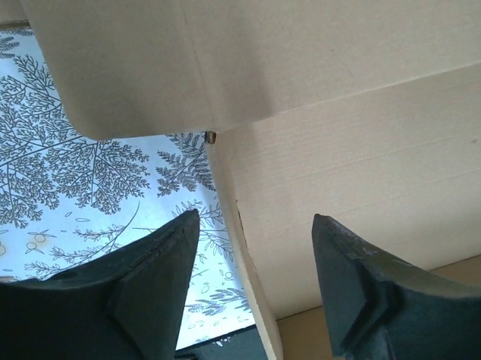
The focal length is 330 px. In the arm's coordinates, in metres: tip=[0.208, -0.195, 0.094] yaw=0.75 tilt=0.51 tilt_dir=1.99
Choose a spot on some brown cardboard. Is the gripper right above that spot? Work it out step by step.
Brown cardboard: pixel (404, 158)
Spot straight below the gripper: (233, 162)
Error right in the picture ≈ 0.131 m
Error up in the picture ≈ -0.005 m
Picture right, in the arm's axes = (cos(yaw), sin(yaw)) = (cos(0.75), sin(0.75)) = (0.732, 0.682)
Picture up, in the arm's axes = (-sin(yaw), cos(yaw)) = (-0.682, 0.732)
Move = error right × picture right + error up × picture up = 0.131 × (0.732, 0.682) + (-0.005) × (-0.682, 0.732) = (0.099, 0.086) m
Target = tip + move = (0.208, -0.195) + (0.099, 0.086) = (0.307, -0.109) m
Length of the move = √(0.099² + 0.086²) = 0.131 m
Lined up (within 0.02 m)? 0.131 ≥ 0.02, so no
